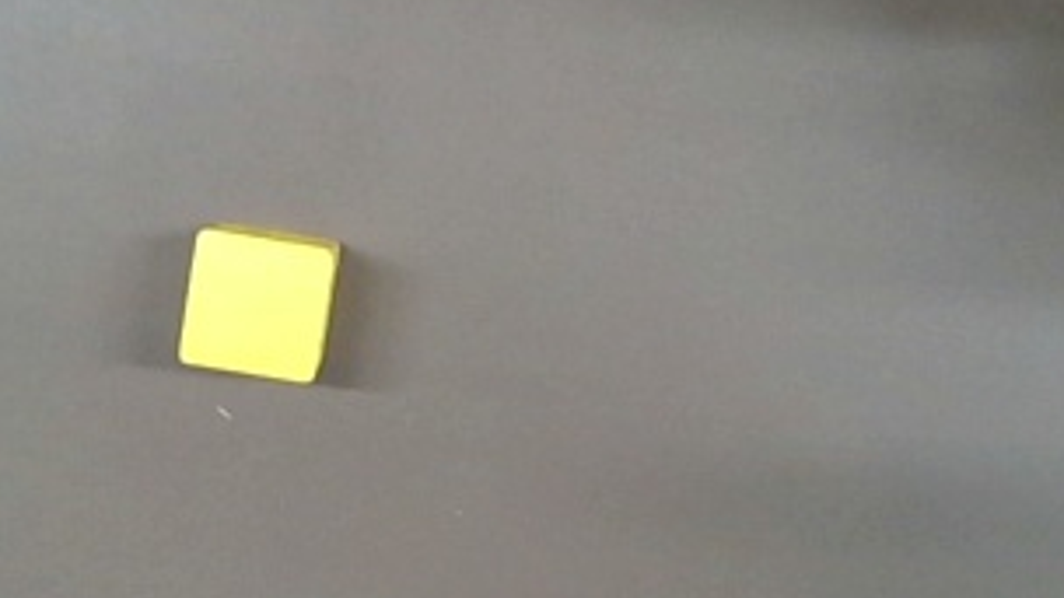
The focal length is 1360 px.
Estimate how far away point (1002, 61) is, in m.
0.522
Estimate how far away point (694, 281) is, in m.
0.532
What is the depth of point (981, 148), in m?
0.526
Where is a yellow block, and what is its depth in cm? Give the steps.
Location: (257, 309)
Edges: (190, 291), (331, 315)
Apparent size = √((331 − 190)² + (315 − 291)²) = 143 px
Actual size ≈ 5.1 cm
Depth = focal length × actual size / apparent size = 1360 × 5.1 / 143 = 48.5 cm
